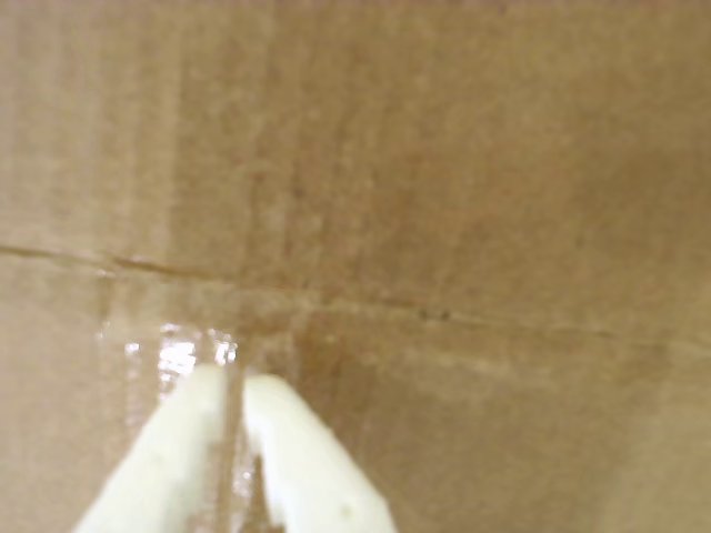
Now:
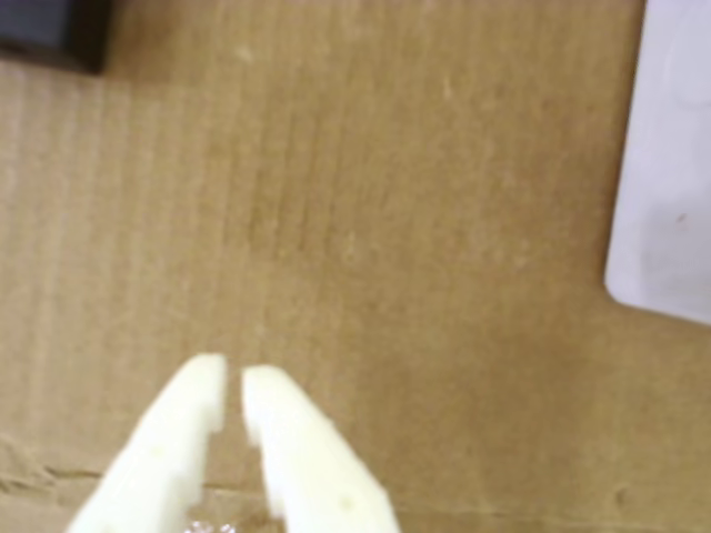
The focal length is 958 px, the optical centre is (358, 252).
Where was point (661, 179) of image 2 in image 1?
out of view
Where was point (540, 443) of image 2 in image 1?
[684, 243]
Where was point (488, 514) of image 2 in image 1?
[593, 337]
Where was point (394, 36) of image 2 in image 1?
out of view
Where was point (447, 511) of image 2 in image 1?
[535, 330]
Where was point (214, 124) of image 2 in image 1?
out of view
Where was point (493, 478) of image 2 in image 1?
[609, 288]
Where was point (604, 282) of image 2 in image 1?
out of view
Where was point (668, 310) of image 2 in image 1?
out of view
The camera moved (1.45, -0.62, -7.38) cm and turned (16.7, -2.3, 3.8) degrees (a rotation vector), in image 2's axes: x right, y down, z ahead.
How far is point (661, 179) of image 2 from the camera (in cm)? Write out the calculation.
Same point in image 1: out of view, so can't triangulate
Estimated depth: about 18.6 cm
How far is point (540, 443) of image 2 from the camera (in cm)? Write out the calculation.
Same point in image 1: (684, 243)
Lens distortion: small
Corrected for the turn = (684, 243) rotated by (-16.7, 2.3, -3.8) degrees = (749, 507)
Shift in x = 749 - 540 = 209 px
Pixels from centre = 749 - 358 = 391 px
Depth = (focal length * move right - pixels from centre * move ahead) / shift = (958 * 1.45 - 391 * (-7.38)) / 209 = (1389.1 - (-2885.58)) / 209 = 4274.68 / 209 = 20.5 cm
